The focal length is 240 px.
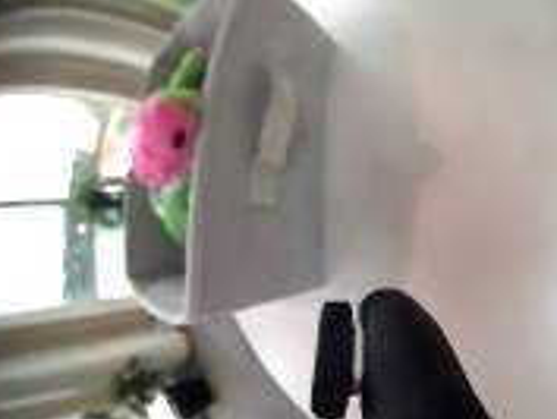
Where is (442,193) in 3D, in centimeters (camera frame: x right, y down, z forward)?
(13.8, -1.6, 18.1)

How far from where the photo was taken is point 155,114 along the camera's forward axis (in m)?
0.159

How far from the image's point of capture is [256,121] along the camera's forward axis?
19.2cm

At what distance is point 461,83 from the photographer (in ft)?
0.556

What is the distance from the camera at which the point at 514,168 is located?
0.139 m

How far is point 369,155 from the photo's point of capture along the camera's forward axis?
23.0 cm

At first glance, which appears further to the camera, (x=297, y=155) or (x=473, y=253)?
(x=297, y=155)

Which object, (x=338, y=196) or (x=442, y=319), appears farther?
(x=338, y=196)

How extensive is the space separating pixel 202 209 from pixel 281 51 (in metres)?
0.165

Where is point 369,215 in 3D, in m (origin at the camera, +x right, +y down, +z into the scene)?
(0.088, 0.005, 0.225)

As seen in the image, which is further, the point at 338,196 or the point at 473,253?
the point at 338,196

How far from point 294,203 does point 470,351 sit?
209mm

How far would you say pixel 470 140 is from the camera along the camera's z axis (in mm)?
165

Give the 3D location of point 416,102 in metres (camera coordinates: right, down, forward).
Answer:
(0.127, -0.104, 0.199)

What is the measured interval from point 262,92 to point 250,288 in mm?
160

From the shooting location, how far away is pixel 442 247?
0.580 ft

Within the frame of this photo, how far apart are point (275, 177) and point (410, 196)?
12.1cm

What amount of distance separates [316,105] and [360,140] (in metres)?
0.060

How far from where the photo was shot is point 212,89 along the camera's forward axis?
0.537ft

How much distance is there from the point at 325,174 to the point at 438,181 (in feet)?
0.376

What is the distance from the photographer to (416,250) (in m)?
0.192
